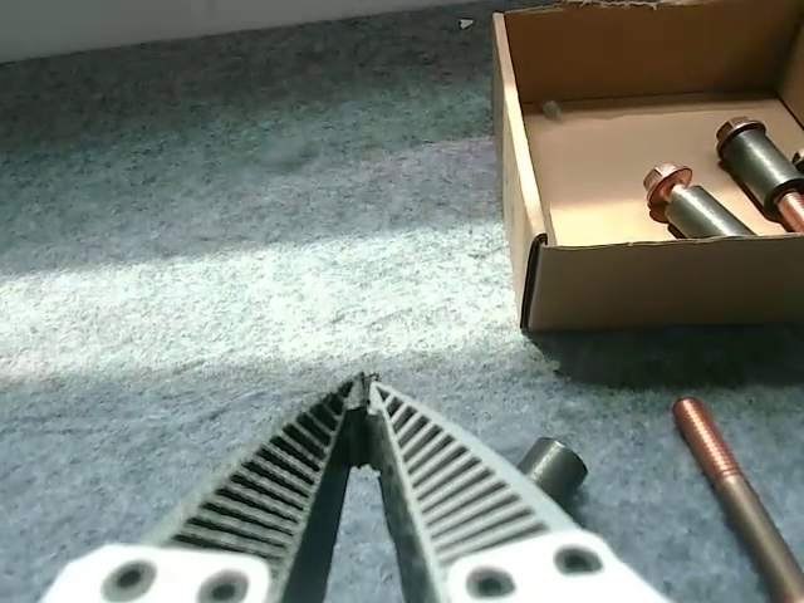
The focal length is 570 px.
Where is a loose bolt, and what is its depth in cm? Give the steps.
Pixel: (734, 484)
Edge pixels: (725, 510), (757, 492)
Size in pixels = sqrt((757 - 725)^2 + (510 - 492)^2) = 37 px
Physical size: about 1.0 cm
Depth = focal length * physical size / size in pixels = 570 * 1.0 / 37 = 15.4 cm
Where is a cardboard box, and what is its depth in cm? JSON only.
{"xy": [653, 284], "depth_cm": 19.3}
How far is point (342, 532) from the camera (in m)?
0.18
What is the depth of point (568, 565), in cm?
7.6
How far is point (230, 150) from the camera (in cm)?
31.4
